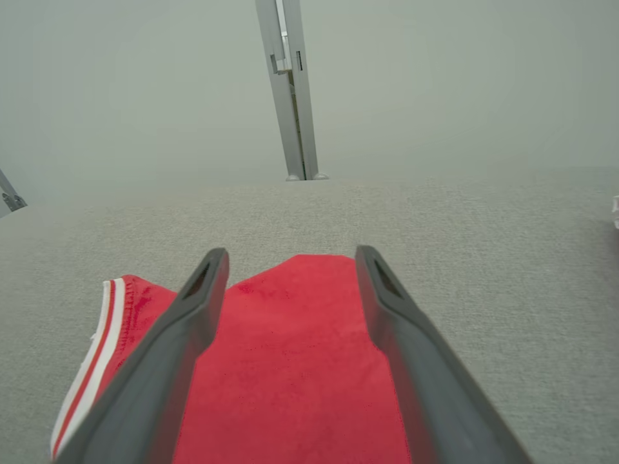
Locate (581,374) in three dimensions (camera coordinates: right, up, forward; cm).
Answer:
(16.1, -8.4, 19.7)

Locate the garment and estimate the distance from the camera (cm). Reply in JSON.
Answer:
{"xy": [294, 361], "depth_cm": 18.3}

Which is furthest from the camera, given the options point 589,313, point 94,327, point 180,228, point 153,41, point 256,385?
point 153,41

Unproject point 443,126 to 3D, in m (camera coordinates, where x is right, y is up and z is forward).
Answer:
(0.269, 0.212, 0.661)

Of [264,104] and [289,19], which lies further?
[264,104]

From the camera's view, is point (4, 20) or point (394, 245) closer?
point (394, 245)

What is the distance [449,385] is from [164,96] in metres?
0.82

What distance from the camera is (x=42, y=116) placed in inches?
31.41

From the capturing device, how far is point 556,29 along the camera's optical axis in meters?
0.54

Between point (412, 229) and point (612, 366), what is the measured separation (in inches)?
6.69

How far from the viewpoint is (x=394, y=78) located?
0.62 m

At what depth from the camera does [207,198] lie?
44.1 centimetres

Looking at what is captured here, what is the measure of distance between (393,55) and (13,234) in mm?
714

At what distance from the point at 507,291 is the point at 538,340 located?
42mm

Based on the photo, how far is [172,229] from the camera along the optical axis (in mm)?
376

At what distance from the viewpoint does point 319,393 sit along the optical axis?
0.561ft

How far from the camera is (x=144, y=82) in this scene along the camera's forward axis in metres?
0.70

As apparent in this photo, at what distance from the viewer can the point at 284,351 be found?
0.19 metres
